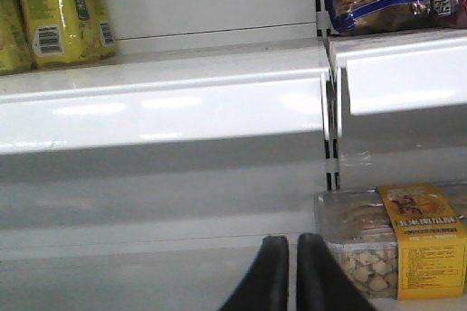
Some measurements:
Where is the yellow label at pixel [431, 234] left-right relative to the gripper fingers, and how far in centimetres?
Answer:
right by 15.5
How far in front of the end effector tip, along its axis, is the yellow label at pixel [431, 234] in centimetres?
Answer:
30.9
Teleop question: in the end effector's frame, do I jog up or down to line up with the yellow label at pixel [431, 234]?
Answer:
down
